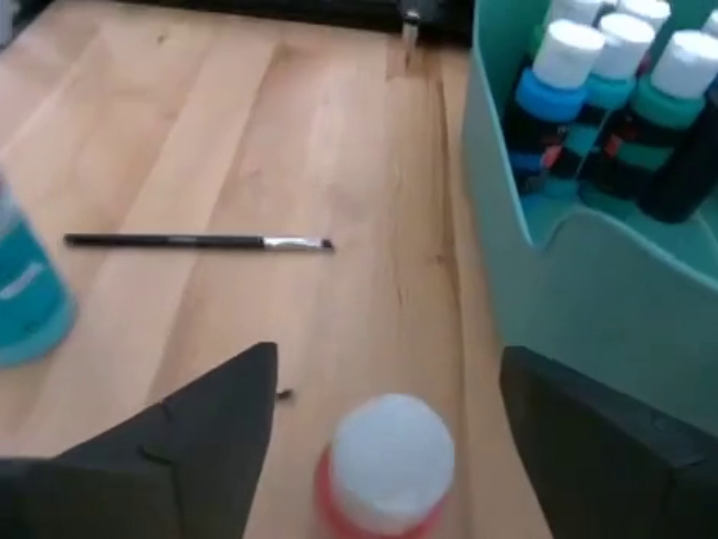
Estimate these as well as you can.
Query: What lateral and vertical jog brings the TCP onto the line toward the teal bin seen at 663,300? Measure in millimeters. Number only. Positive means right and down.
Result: (+71, -6)
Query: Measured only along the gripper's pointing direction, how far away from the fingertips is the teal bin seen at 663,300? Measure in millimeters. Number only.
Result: 23
